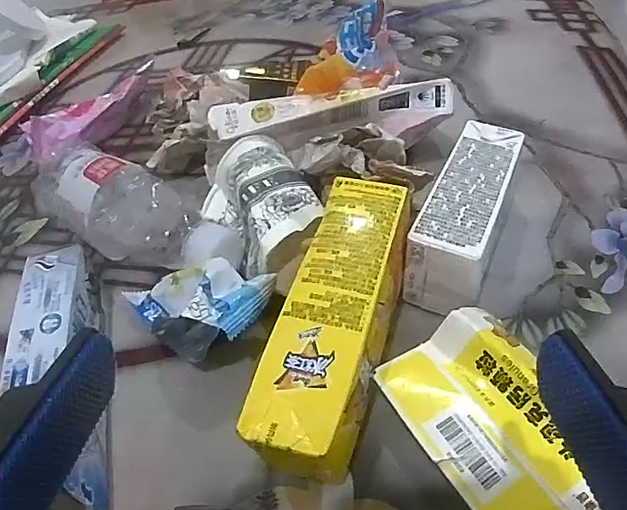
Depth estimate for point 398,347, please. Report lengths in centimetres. 26.9 cm
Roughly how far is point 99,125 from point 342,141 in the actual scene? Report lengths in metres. 0.253 m
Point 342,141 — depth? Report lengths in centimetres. 29.9 cm
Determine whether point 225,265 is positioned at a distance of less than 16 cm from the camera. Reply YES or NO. NO
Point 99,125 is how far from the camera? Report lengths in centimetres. 43.2 cm
